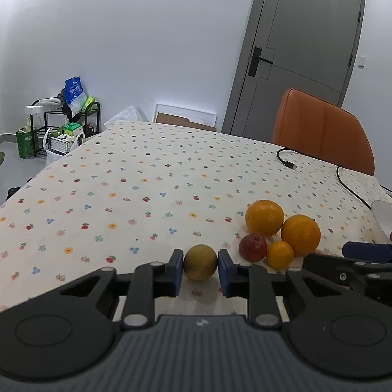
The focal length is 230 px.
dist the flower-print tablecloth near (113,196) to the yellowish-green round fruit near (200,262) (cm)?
Approximately 13.4 cm.
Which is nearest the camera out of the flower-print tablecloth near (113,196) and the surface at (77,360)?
Closer: the surface at (77,360)
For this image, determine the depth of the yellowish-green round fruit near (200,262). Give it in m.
It's 0.142 m away.
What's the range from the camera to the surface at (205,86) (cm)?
About 151.9 cm.
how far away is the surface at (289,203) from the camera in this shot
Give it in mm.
287 mm.
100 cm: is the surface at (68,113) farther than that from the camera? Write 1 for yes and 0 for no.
1
